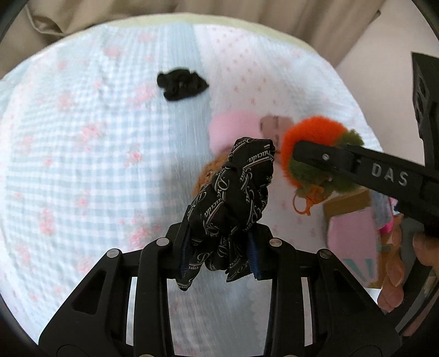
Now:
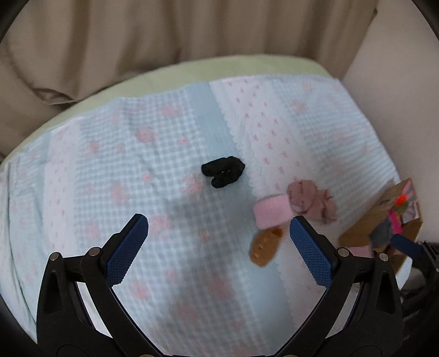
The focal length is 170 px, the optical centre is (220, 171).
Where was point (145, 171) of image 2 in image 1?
[98, 79]
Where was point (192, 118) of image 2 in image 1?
[165, 44]
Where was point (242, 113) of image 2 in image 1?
[221, 49]
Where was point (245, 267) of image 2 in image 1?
hidden
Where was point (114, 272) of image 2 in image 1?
on the gripper
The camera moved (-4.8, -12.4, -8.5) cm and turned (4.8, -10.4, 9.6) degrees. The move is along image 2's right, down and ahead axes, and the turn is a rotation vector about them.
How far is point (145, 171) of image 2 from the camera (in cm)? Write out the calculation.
Match in image 1: (98, 79)
Lens distortion: too large to triangulate
Depth ≈ 39.2 cm
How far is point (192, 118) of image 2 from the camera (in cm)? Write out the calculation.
Match in image 1: (165, 44)
Lens distortion: too large to triangulate
Depth ≈ 47.1 cm
